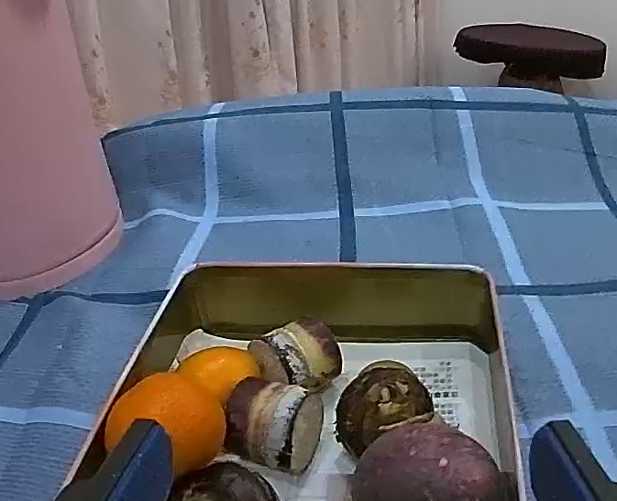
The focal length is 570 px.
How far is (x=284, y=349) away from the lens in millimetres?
238

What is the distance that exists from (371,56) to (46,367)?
6.753 ft

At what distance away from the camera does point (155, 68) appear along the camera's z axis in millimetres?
1228

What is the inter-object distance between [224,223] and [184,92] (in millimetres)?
1037

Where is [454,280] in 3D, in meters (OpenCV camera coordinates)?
(0.068, 0.014, 0.257)

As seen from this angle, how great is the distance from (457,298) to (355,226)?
144 mm

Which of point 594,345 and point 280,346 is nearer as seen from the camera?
point 280,346

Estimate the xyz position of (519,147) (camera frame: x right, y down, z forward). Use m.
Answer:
(0.170, -0.085, 0.432)

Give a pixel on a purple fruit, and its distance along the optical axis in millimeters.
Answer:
[428, 493], 155 millimeters

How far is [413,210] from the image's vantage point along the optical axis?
0.405 m

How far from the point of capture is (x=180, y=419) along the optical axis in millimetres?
188

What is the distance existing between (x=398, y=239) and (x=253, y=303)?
0.130 meters

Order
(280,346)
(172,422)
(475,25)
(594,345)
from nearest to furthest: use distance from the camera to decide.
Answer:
(172,422) → (280,346) → (594,345) → (475,25)

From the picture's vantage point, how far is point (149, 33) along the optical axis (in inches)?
46.71

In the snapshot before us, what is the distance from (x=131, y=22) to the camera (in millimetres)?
1154

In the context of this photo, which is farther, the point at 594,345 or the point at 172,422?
the point at 594,345

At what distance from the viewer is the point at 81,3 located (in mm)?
1013

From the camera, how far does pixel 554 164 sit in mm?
423
